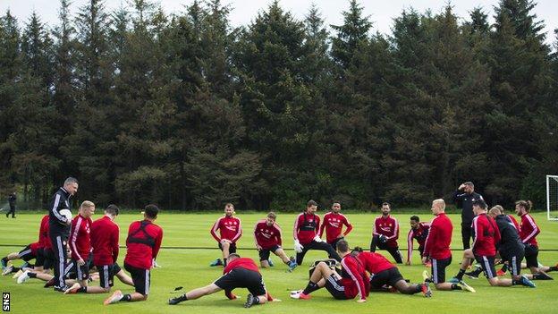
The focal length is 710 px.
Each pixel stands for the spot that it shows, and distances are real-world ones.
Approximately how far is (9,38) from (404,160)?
40485 mm

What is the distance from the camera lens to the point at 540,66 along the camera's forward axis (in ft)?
220

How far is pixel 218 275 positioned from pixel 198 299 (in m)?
4.30

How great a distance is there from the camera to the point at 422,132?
68.3 meters

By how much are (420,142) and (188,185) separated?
2349cm

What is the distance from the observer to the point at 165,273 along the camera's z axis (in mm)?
18828

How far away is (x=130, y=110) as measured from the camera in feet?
223

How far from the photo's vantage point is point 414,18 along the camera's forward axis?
71.7 m

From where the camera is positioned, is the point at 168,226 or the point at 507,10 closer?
the point at 168,226

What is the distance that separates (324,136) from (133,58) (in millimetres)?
20278

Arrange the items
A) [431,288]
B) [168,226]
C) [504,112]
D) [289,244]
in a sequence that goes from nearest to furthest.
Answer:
1. [431,288]
2. [289,244]
3. [168,226]
4. [504,112]

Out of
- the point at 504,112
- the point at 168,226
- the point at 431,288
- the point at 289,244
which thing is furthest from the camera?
the point at 504,112

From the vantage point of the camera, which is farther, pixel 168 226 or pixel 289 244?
pixel 168 226

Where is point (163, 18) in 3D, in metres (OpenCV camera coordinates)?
(-12.42, -14.86, 75.62)

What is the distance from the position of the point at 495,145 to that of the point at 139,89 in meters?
35.0

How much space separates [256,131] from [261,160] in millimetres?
3041

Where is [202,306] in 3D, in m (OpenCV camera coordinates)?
(-1.45, 2.83, 13.36)

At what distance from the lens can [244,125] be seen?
71438 mm

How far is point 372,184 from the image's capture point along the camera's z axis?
72750 millimetres

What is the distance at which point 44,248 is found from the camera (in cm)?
1681

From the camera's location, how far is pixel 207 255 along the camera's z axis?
23797 mm

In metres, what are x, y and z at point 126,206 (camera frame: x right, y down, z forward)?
(-15.49, 5.00, 71.69)

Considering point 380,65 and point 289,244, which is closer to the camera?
point 289,244
